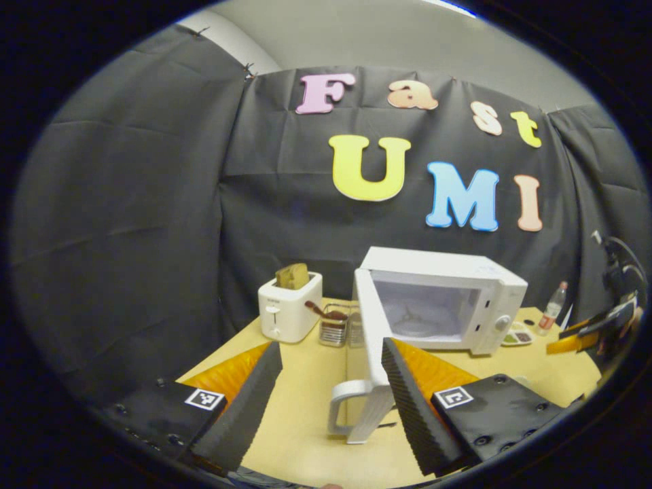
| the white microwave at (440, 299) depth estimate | 0.630 m |
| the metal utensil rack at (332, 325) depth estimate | 0.557 m |
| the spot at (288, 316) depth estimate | 0.532 m |
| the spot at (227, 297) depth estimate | 0.958 m |
